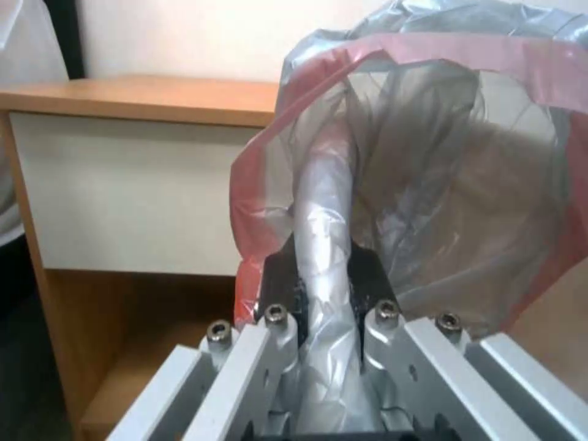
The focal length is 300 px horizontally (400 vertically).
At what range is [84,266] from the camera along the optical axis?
1.260ft

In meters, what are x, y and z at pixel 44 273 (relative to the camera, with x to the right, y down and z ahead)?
(-0.326, 0.049, 0.389)

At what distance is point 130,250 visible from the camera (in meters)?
0.380

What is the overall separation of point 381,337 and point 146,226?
0.350 metres

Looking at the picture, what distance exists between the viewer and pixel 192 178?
0.356 meters

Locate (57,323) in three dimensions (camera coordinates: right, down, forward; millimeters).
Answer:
(-332, 106, 420)

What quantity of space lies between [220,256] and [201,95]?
163mm

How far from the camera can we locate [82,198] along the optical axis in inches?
14.06

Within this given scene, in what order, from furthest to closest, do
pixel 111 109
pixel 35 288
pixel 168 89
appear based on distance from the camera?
pixel 35 288
pixel 168 89
pixel 111 109

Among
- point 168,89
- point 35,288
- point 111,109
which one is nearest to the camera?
point 111,109

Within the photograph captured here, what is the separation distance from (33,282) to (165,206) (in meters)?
0.327

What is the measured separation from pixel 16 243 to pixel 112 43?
33.7 cm

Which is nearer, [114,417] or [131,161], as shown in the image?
[131,161]

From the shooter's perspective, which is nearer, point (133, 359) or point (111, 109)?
point (111, 109)

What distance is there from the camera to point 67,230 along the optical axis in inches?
14.53

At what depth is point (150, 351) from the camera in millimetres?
596

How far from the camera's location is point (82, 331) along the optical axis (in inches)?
18.59

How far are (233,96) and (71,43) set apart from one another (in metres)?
0.406

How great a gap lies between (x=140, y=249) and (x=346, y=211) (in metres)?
0.336

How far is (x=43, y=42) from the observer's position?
48.0cm

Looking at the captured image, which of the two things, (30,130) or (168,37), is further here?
(168,37)

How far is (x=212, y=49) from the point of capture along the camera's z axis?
0.608 m

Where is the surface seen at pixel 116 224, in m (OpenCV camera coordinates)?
(-0.219, 0.001, 0.369)
